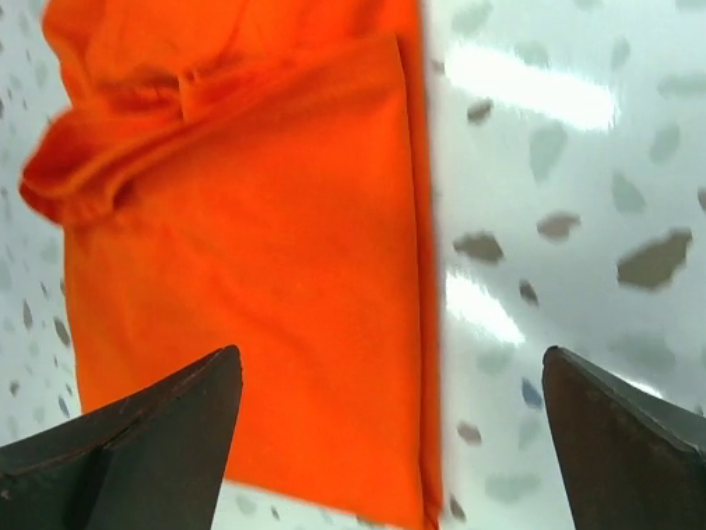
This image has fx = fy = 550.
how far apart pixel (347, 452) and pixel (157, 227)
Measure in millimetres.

136 millimetres

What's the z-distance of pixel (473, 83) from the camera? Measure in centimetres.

19.2 centimetres.

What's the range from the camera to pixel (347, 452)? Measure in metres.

0.227 metres or so.

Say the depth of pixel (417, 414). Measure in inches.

Depth: 8.2 inches.

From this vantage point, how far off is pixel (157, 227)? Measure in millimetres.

About 265 millimetres.

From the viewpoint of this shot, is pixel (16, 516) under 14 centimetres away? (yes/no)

Yes

